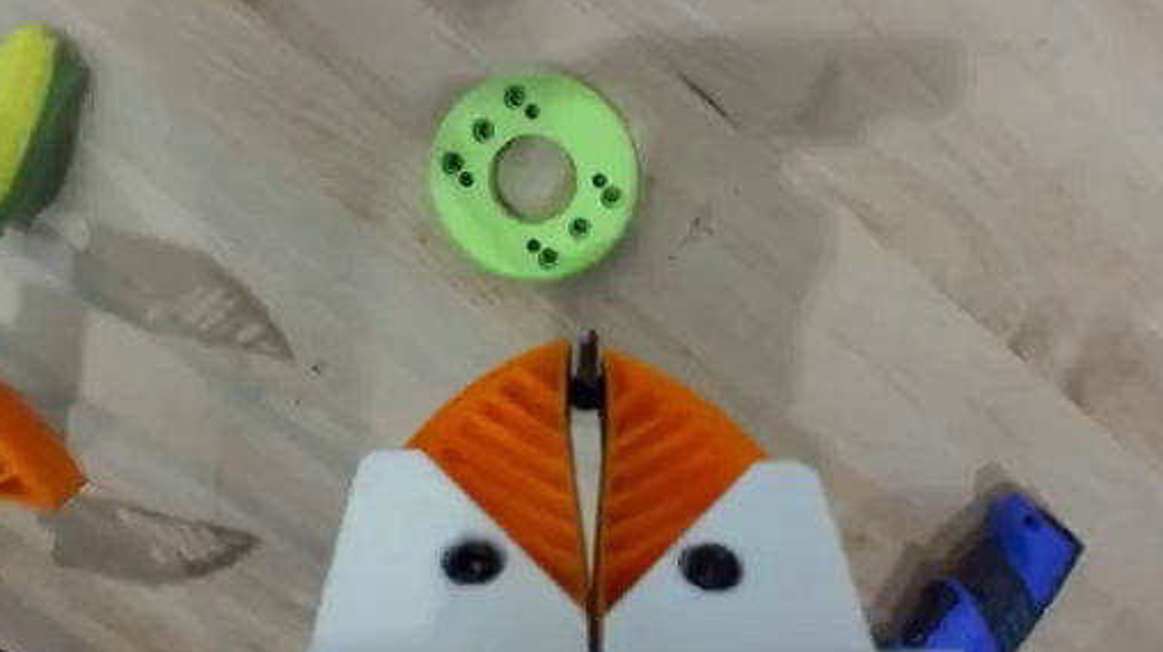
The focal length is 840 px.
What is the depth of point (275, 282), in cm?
38.9
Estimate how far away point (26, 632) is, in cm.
44.8
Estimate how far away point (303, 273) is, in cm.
38.7
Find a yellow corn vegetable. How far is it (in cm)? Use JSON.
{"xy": [14, 99], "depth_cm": 34.4}
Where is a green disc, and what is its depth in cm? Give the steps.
Pixel: (529, 177)
Edges: (431, 175), (637, 175)
Span in the image = 637 - 431 = 206 px
Physical span: about 8.7 cm
Distance from the camera = focal length * physical span / span in the image = 840 * 8.7 / 206 = 35.5 cm
